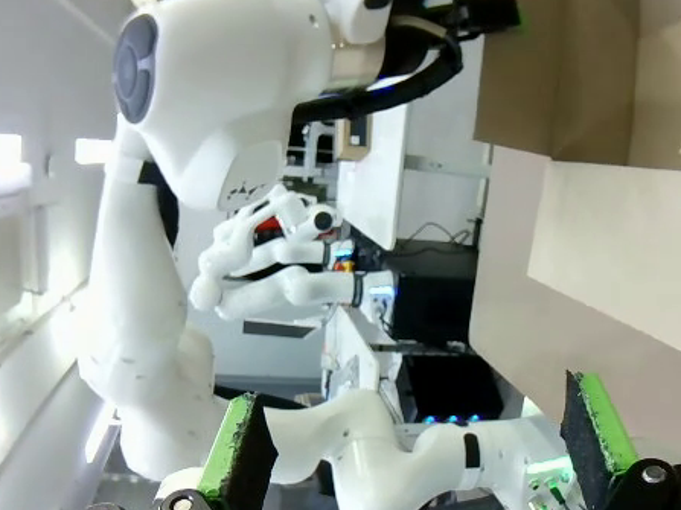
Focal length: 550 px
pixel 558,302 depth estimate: 69 centimetres.
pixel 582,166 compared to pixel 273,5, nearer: Pixel 273,5.
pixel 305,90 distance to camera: 36 centimetres.
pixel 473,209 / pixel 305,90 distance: 273 centimetres.
